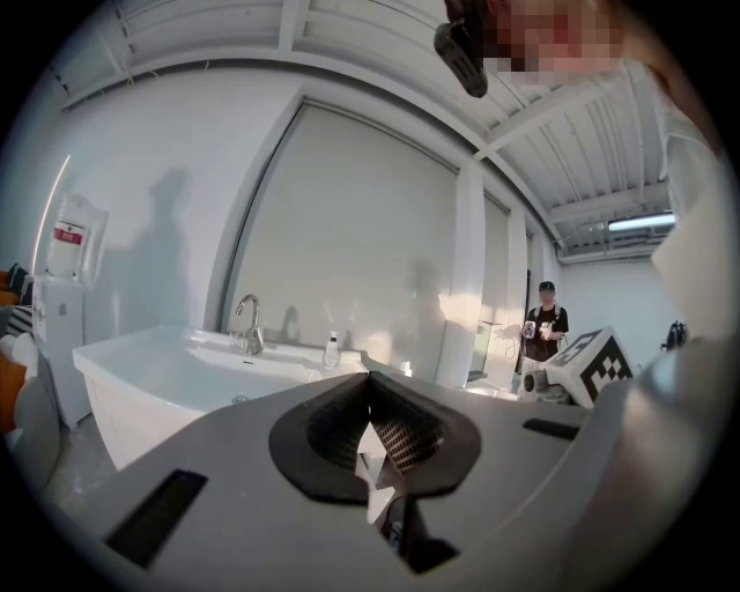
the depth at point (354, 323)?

1.05 m

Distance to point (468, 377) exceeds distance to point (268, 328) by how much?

0.76 m

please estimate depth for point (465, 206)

1.36 m

